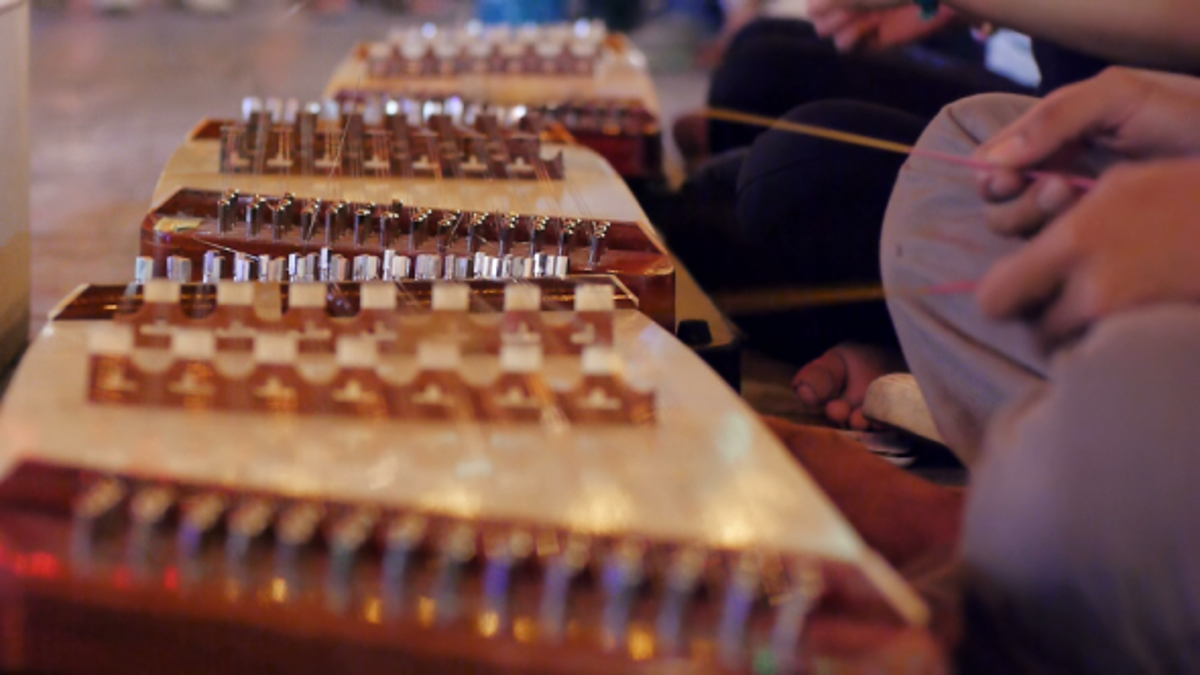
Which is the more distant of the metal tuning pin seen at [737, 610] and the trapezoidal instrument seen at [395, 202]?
trapezoidal instrument
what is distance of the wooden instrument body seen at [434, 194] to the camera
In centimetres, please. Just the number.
120.9
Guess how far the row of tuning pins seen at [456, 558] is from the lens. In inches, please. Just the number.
28.8
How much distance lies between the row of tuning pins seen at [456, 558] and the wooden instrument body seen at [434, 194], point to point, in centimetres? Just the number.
51.5
